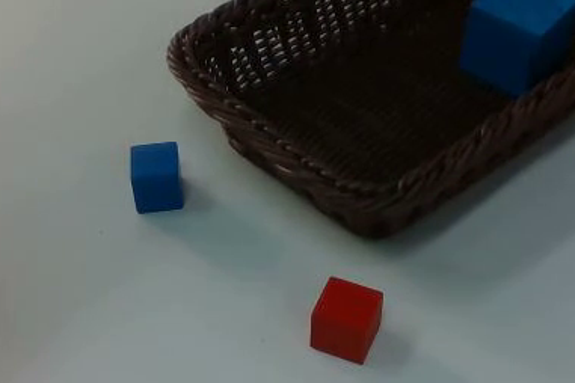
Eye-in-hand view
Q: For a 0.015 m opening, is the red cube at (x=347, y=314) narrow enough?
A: No
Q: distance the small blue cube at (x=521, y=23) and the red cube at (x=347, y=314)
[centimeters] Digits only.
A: 22.4
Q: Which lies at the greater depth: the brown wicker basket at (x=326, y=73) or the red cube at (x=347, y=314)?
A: brown wicker basket
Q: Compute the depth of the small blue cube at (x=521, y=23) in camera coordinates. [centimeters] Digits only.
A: 55.2
